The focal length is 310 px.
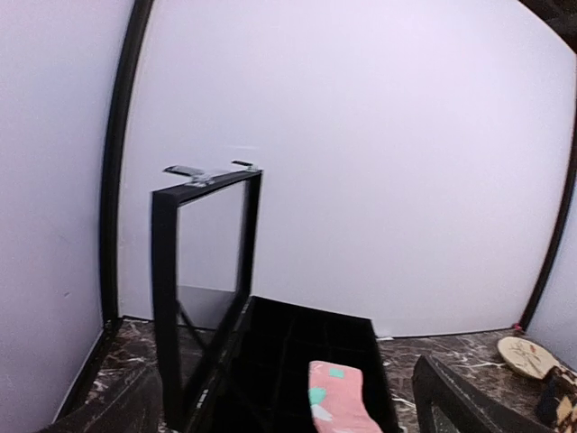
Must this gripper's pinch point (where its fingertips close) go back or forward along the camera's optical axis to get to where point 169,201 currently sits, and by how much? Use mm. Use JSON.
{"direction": "forward", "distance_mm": 109}

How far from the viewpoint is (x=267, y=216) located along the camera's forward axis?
1.857ft

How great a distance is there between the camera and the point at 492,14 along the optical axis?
1.721 ft

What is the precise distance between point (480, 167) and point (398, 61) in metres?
0.317

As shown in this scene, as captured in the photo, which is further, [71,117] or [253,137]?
[253,137]

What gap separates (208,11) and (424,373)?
0.579 meters

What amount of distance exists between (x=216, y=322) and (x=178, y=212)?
0.277 metres

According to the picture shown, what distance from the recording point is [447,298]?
0.684 meters

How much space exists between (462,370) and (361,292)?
11.70 inches

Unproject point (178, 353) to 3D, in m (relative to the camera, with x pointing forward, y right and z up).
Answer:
(0.230, -0.085, -0.112)

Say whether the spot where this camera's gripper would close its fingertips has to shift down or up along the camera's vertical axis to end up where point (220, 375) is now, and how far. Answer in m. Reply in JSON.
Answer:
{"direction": "down", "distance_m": 0.152}

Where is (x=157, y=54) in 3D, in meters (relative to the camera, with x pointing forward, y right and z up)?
(0.458, -0.215, 0.283)

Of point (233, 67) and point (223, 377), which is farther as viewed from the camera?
point (233, 67)

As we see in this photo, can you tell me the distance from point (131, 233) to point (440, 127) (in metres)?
0.655

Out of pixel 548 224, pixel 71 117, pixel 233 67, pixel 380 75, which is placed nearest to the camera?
pixel 71 117

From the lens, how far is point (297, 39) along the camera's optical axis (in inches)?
19.34

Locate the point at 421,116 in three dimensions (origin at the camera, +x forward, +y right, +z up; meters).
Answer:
(0.566, 0.287, 0.206)

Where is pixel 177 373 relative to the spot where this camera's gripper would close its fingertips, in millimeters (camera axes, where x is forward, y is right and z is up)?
(145, -92, -83)

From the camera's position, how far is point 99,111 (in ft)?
1.312

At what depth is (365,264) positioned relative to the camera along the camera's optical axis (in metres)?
0.621

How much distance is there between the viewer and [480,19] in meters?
0.525

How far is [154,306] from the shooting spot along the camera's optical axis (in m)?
0.216

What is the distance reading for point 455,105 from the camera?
1.874ft

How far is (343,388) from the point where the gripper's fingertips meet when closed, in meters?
0.364

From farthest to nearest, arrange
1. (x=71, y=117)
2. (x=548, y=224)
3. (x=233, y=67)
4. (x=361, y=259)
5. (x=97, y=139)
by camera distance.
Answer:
1. (x=548, y=224)
2. (x=361, y=259)
3. (x=233, y=67)
4. (x=97, y=139)
5. (x=71, y=117)

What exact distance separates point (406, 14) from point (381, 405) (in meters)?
0.699
